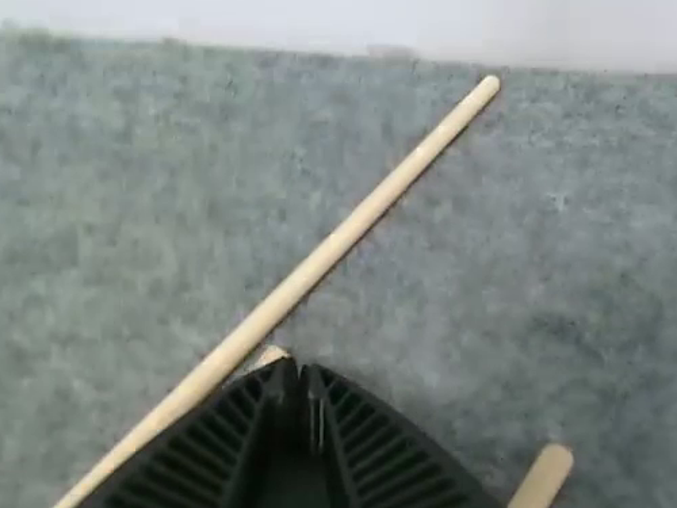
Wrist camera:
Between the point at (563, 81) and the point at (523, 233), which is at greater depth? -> the point at (563, 81)
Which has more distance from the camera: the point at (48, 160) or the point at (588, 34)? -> the point at (588, 34)
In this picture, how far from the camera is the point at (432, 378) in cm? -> 14.2 centimetres
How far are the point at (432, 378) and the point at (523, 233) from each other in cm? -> 4.9 centimetres
